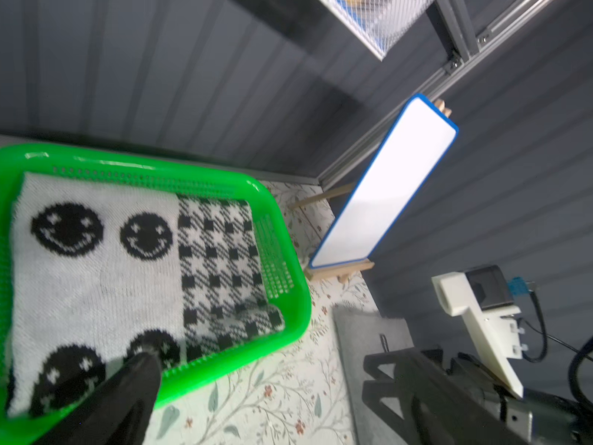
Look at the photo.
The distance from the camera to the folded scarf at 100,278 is 26 centimetres.
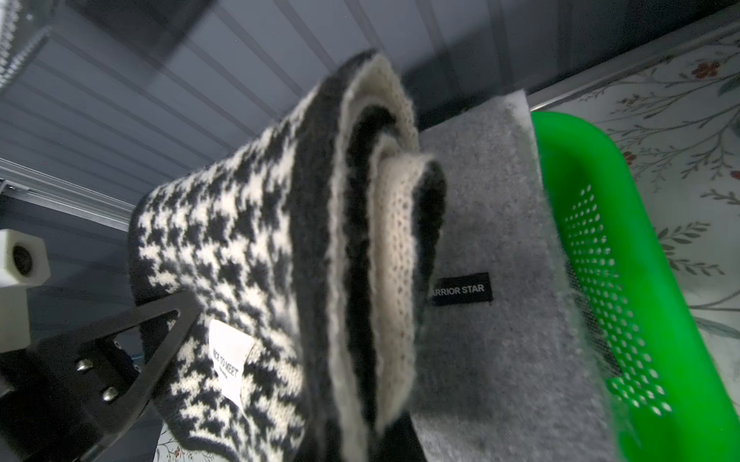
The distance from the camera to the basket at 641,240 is 15 centimetres.
